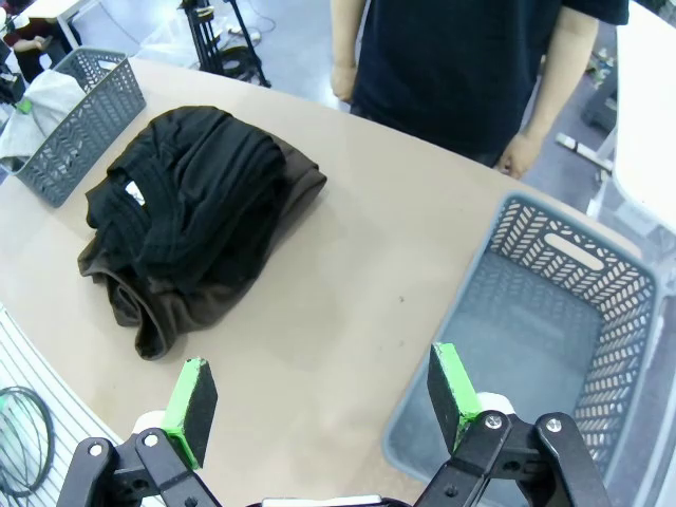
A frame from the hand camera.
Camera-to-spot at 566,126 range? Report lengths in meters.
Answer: 1.748 metres
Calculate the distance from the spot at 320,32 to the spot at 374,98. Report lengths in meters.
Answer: 1.849 metres
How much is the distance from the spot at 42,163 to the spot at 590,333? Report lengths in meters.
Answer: 0.873 metres
